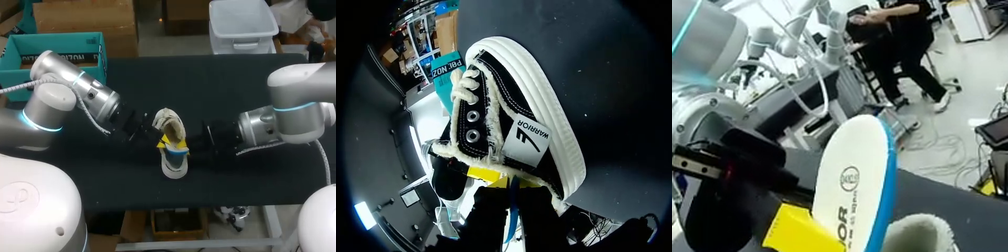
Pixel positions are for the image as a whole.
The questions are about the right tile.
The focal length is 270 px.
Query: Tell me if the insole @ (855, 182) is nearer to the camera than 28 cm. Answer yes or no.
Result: Yes
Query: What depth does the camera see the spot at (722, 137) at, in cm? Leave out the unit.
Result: 18.0
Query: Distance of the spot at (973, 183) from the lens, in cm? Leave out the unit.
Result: 120.6
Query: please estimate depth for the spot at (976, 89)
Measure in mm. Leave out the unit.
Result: 2112
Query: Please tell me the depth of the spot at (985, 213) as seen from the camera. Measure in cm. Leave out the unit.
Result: 17.8
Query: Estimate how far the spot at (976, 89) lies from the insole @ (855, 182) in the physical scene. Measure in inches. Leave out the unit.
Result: 92.1
